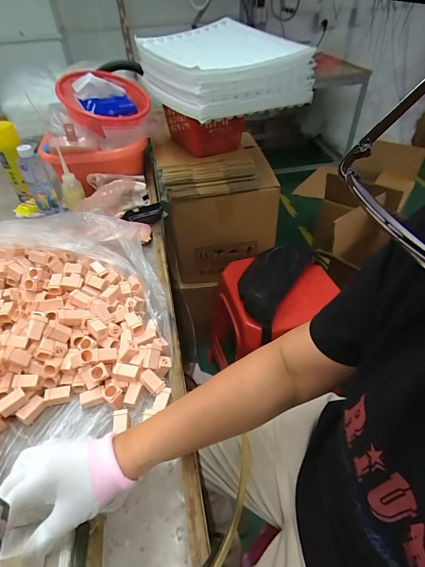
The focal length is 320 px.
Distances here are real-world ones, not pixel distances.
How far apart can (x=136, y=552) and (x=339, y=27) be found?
8.834 feet

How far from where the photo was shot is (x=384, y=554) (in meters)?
0.256

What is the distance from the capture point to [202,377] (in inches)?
48.15

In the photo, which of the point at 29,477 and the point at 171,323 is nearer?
the point at 29,477

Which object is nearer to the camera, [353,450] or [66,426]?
[353,450]

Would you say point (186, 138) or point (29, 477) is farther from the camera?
point (186, 138)

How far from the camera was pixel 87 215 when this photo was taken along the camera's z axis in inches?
23.32

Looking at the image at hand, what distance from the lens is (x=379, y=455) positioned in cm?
25.6

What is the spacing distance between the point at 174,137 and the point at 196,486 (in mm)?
939

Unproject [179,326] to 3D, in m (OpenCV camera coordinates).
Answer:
(-0.122, 0.160, 1.200)

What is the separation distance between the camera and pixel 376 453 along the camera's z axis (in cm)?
25.9

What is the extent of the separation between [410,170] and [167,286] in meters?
1.494

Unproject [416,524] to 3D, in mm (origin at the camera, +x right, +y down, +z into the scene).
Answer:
(147, 173, 233)

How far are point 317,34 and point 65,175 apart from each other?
6.702ft

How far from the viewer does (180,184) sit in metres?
0.854

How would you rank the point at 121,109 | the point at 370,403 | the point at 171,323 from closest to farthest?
1. the point at 370,403
2. the point at 171,323
3. the point at 121,109

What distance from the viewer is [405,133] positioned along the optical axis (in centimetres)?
214.0

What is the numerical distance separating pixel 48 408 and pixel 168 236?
60.2 cm

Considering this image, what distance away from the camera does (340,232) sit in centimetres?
116.5

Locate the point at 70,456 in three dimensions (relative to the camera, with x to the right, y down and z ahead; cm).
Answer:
(-14.0, 17.0, 31.9)

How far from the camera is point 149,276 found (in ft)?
1.889

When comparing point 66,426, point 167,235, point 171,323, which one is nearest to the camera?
point 66,426

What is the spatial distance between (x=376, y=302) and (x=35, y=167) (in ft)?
2.673
